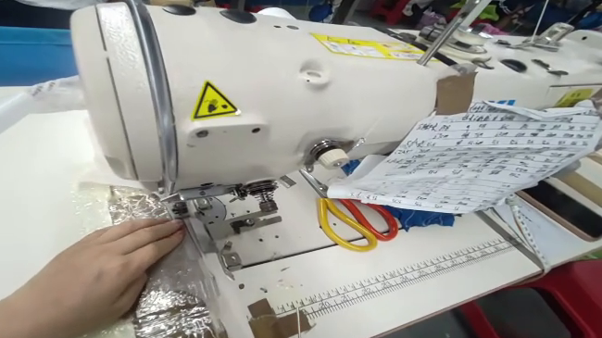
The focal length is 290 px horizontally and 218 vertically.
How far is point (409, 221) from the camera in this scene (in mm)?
393

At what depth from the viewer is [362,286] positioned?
306mm

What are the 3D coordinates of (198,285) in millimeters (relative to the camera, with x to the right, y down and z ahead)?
(-92, 139, 243)

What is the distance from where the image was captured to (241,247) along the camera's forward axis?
29.3cm

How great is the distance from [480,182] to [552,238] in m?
0.245

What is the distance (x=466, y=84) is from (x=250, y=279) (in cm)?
26.3

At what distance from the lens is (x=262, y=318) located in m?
0.247

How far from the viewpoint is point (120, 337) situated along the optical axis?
201 millimetres

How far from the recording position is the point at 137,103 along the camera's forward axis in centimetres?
10.5

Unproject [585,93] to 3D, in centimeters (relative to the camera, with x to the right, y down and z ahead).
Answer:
(20.5, -7.3, 26.5)

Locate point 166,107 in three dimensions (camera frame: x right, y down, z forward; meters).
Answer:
(-0.054, -0.033, 0.111)

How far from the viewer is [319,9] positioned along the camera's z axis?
1.749m

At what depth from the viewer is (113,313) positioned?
7.23 inches

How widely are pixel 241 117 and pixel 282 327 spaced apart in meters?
0.246

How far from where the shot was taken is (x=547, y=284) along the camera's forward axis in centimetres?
90.6
